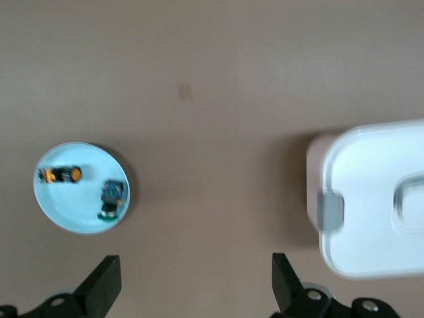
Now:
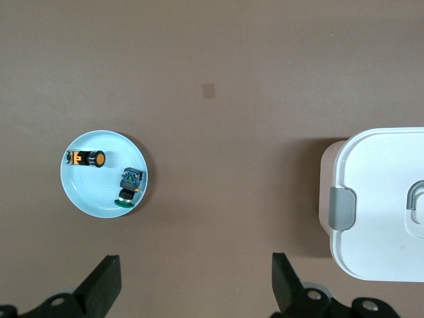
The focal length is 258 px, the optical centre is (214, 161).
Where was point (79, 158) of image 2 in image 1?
[53, 176]
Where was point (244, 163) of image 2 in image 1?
[228, 165]
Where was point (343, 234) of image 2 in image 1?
[332, 235]
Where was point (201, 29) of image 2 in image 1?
[169, 23]
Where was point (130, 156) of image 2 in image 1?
[107, 167]
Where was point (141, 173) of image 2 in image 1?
[122, 184]
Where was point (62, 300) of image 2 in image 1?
on the gripper
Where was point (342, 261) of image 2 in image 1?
[331, 260]
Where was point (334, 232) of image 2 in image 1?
[323, 233]
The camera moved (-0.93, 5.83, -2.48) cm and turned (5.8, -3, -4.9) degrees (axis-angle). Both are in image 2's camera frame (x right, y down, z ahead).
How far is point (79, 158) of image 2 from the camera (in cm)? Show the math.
In image 1: (53, 176)
Lens distortion: small
Corrected for the turn = (53, 176) rotated by (-5.8, 3, 4.9) degrees = (68, 189)
Shift in y = 189 − 158 = 31 px
Pixels from centre = 189 − 161 = 28 px
Depth = (focal length × move down − pixels from centre × move ahead) ÷ shift = (258 × 5.83 − 28 × (-2.48)) ÷ 31 = (1504.14 − (-69.44)) ÷ 31 = 1573.58 ÷ 31 = 50.8 cm
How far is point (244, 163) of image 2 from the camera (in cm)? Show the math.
In image 1: (228, 165)
Lens distortion: small
Corrected for the turn = (228, 165) rotated by (-5.8, 3, 4.9) degrees = (240, 193)
Shift in y = 193 − 163 = 30 px
Pixels from centre = 193 − 161 = 32 px
Depth = (focal length × move down − pixels from centre × move ahead) ÷ shift = (258 × 5.83 − 32 × (-2.48)) ÷ 30 = (1504.14 − (-79.36)) ÷ 30 = 1583.5 ÷ 30 = 52.8 cm
